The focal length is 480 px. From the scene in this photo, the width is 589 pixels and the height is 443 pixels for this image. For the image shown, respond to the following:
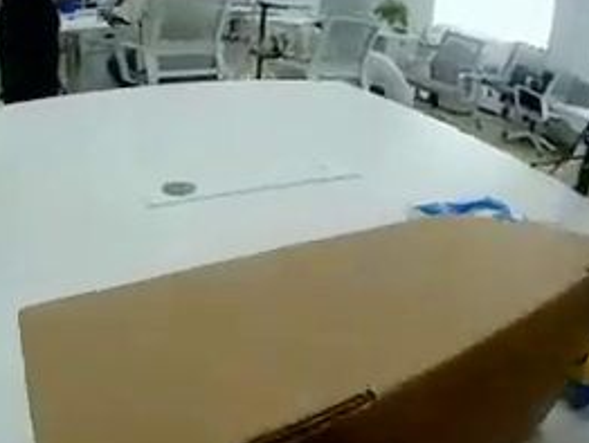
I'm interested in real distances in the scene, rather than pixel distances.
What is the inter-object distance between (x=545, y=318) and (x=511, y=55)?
475.0 cm

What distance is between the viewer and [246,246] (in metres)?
0.444

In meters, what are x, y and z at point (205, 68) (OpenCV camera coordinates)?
(-0.472, -0.864, 2.534)

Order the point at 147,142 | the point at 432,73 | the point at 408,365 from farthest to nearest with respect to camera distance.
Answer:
the point at 432,73 > the point at 147,142 > the point at 408,365

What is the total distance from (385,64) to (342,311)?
3.365 m

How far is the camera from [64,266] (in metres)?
0.380

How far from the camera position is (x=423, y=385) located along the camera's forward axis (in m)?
0.116

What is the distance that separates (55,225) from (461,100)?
415.6cm

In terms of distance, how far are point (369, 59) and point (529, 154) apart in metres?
1.864

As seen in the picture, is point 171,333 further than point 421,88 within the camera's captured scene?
No

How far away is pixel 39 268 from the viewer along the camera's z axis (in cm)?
37.2

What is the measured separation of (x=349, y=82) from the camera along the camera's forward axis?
2.893m

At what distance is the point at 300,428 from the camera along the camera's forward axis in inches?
3.80

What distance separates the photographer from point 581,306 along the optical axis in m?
0.178

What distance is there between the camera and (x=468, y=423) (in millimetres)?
131

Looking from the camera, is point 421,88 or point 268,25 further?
point 421,88

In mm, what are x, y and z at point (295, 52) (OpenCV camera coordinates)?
(31, -1139, 3072)

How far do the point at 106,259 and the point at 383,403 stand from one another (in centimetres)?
34.5

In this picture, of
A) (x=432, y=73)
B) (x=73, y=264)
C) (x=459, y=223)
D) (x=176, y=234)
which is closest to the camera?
(x=459, y=223)

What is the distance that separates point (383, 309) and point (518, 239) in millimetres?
129

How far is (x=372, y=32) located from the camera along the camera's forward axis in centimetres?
278.1

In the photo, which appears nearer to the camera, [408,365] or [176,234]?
[408,365]

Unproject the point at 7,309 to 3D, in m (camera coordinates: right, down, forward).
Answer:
(-0.223, 0.064, 0.318)
